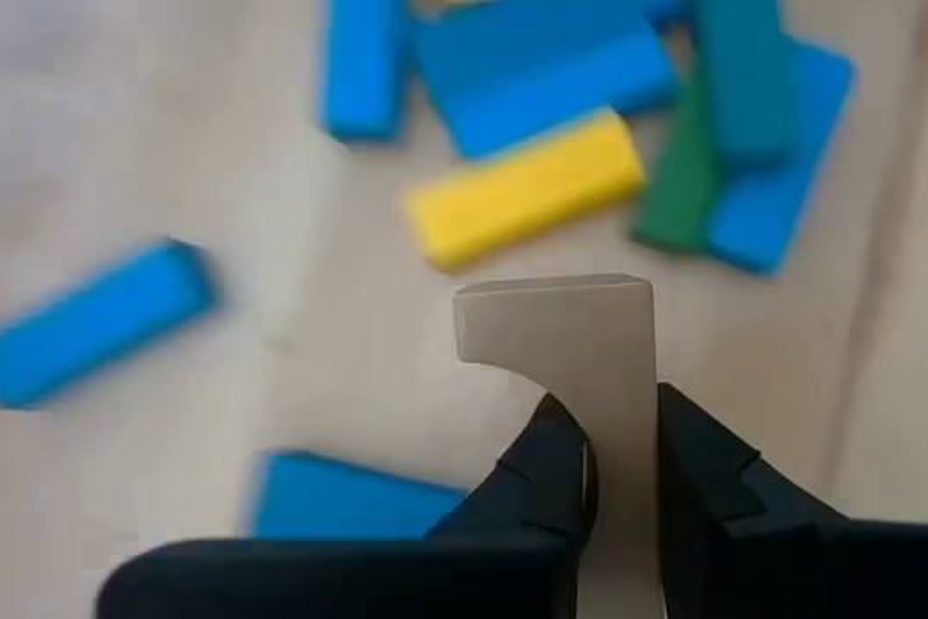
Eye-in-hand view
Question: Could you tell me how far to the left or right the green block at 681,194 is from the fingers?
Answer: Right by 3.4 cm.

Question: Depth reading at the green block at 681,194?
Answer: About 18.2 cm.

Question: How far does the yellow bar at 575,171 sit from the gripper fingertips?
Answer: About 10.0 cm.

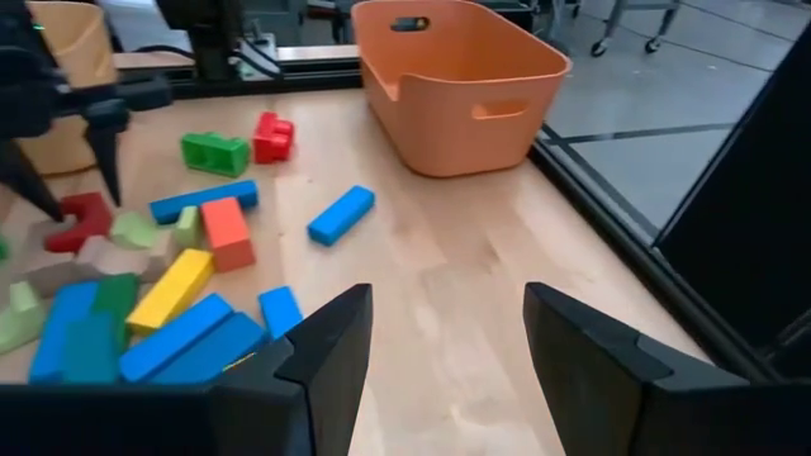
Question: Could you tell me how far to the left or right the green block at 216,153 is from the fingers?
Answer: Left by 21.3 cm.

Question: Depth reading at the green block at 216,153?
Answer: About 42.7 cm.

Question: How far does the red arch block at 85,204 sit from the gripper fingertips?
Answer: About 37.3 cm.

